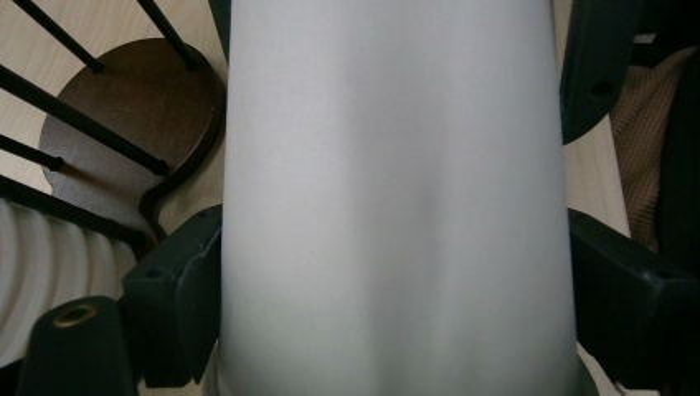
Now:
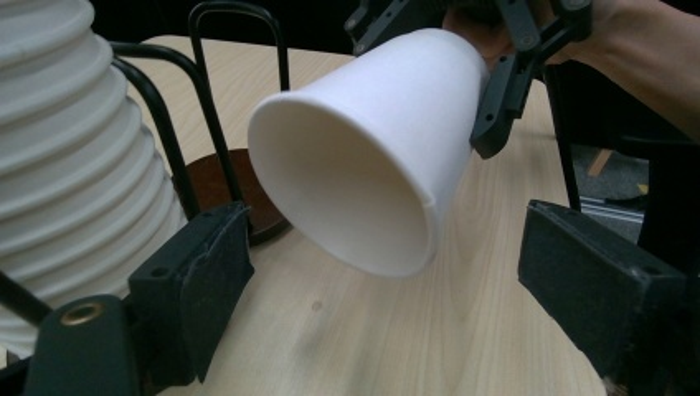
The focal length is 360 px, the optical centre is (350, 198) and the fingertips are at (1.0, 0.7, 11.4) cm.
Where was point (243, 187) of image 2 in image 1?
[138, 106]
